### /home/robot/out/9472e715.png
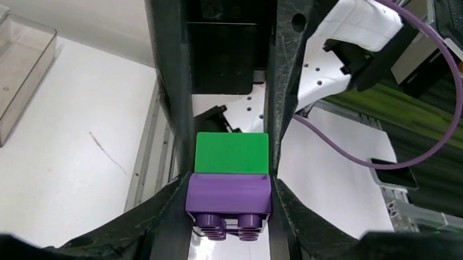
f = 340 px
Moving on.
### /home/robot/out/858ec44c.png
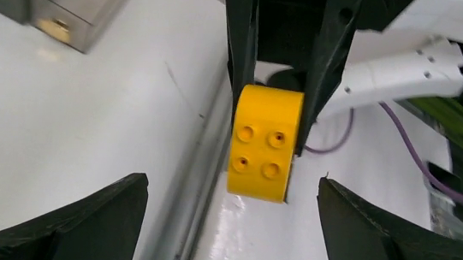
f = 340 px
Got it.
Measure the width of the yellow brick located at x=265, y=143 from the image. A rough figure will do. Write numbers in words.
Three centimetres.

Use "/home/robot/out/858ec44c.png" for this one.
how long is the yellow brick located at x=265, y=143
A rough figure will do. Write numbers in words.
Six centimetres.

